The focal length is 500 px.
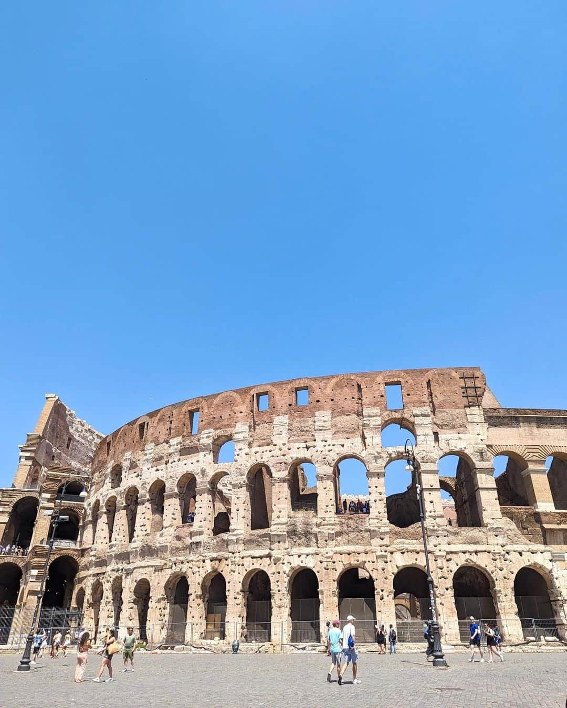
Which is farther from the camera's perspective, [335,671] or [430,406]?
[430,406]

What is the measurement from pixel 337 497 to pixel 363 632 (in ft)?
24.9

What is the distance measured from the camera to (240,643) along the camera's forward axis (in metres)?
22.6

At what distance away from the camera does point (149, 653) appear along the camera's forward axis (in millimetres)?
22766

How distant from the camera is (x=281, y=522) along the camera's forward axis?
24031 mm

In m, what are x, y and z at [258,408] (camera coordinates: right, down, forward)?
(-1.40, 3.02, 27.75)

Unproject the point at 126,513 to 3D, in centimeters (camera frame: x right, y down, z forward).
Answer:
(-934, 950, 2998)

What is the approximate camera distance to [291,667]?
15586 mm

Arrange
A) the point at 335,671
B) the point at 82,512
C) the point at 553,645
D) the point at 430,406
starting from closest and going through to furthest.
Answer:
1. the point at 335,671
2. the point at 553,645
3. the point at 430,406
4. the point at 82,512

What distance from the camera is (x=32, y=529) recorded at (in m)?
39.2

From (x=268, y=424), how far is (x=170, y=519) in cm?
743

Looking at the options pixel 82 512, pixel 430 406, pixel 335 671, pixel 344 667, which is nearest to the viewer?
pixel 344 667

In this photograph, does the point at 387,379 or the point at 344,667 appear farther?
the point at 387,379

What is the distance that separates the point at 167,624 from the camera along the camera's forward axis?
2505cm

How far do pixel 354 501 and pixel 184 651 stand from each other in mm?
18234

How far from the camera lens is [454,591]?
2586cm

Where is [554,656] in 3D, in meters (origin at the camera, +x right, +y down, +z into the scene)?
(9.45, 10.57, 17.62)

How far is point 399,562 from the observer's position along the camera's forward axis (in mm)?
22219

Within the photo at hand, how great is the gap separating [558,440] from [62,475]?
102 ft

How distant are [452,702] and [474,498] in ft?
55.8

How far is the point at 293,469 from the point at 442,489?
9171 millimetres

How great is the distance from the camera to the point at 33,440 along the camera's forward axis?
127 feet
